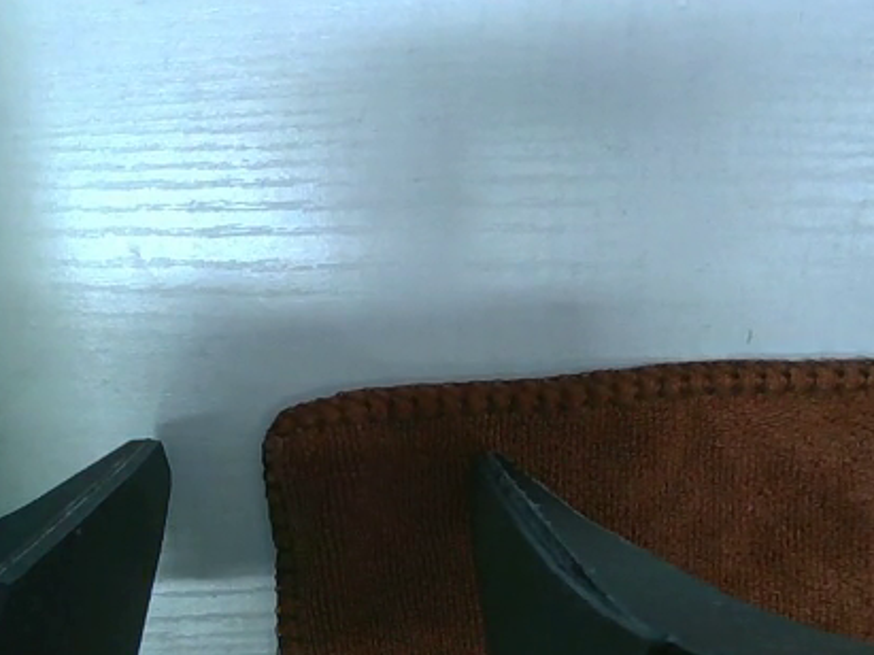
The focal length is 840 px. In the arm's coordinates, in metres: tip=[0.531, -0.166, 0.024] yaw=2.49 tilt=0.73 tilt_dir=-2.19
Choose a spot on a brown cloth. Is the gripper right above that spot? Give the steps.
Brown cloth: at (845, 494)
Spot straight below the gripper: (315, 463)
Offset right in the picture: about 0.095 m
Offset up in the picture: about -0.004 m
Picture right, in the arm's axes = (cos(yaw), sin(yaw)) = (cos(2.49), sin(2.49)) = (-0.795, 0.606)
Picture up, in the arm's axes = (-sin(yaw), cos(yaw)) = (-0.606, -0.795)
Move = offset right * picture right + offset up * picture up = 0.095 * (-0.795, 0.606) + (-0.004) * (-0.606, -0.795) = (-0.073, 0.061) m
Goal = tip + move = (0.531, -0.166) + (-0.073, 0.061) = (0.458, -0.105) m
Length of the move = sqrt((-0.073)^2 + 0.061^2) = 0.095 m
Lined up (within 0.02 m)? 0.095 >= 0.02, so no
